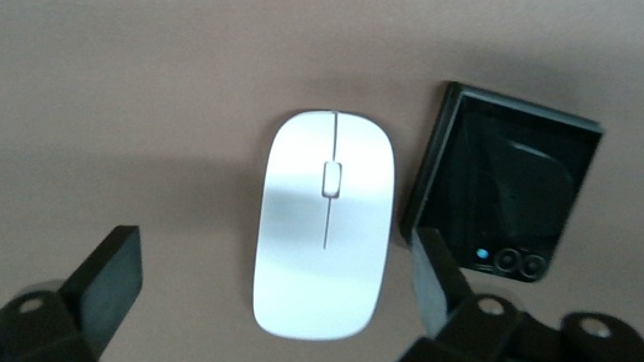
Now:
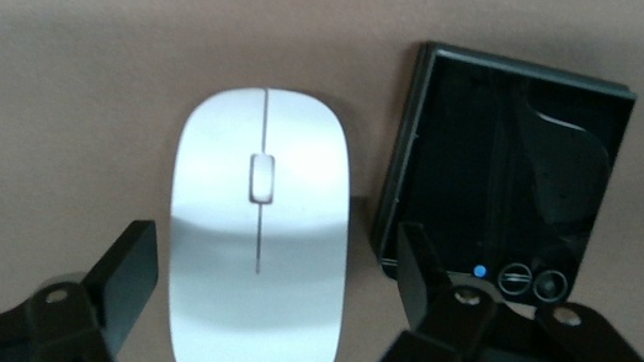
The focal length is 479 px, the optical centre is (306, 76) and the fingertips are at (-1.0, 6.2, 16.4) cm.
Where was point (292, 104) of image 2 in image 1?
[356, 126]
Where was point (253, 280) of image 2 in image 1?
[320, 252]
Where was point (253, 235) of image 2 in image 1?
[323, 219]
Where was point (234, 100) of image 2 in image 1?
[313, 119]
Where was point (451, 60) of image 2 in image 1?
[473, 99]
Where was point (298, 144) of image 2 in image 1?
[360, 156]
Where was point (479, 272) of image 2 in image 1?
[482, 255]
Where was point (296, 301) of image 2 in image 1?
[349, 270]
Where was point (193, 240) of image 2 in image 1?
[278, 219]
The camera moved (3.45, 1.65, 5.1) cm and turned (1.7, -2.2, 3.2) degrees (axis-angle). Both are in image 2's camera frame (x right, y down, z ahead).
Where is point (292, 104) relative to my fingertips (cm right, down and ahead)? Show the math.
Same point in image 1: (356, 126)
Lens distortion: small
With the camera's turn undone = (356, 126) rotated by (-1.7, 2.2, -3.2) degrees = (378, 137)
Parallax in x = 378 - 292 = 86 px
Pixels from centre = 378 - 306 = 72 px
Depth = (focal length * move right - pixels from centre * move ahead) / parallax = (479 * 3.45 - 72 * 5.1) / 86 = (1652.55 - 367.2) / 86 = 1285.35 / 86 = 14.9 cm
Right of the camera = (x - centre x) * depth / focal length = (292 - 306) * 14.9 / 479 = -0.4 cm
Down from the camera = (y - centre y) * depth / focal length = (104 - 76) * 14.9 / 479 = 0.9 cm
Offset = (right, down, depth) - fingertips = (-0.4, 0.9, 14.9) - (-1.0, 6.2, 16.4) = (0.6, -5.3, -1.5) cm
Between the fingers? no
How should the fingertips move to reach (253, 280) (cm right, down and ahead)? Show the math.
Same point in image 1: (320, 252)
Lens distortion: small
With the camera's turn undone = (320, 252) rotated by (-1.7, 2.2, -3.2) degrees = (349, 267)
Parallax in x = 349 - 253 = 96 px
Pixels from centre = 349 - 306 = 43 px
Depth = (focal length * move right - pixels from centre * move ahead) / parallax = (479 * 3.45 - 43 * 5.1) / 96 = (1652.55 - 219.3) / 96 = 1433.25 / 96 = 14.9 cm
Right of the camera = (x - centre x) * depth / focal length = (253 - 306) * 14.9 / 479 = -1.6 cm
Down from the camera = (y - centre y) * depth / focal length = (280 - 76) * 14.9 / 479 = 6.3 cm
Offset = (right, down, depth) - fingertips = (-1.6, 6.3, 14.9) - (-1.0, 6.2, 16.4) = (-0.6, 0.1, -1.5) cm
Between the fingers? yes
